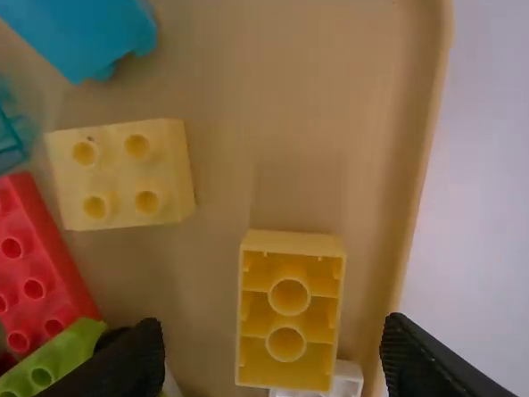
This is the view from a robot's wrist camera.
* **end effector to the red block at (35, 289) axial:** 0.03 metres.
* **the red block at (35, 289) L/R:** Left.
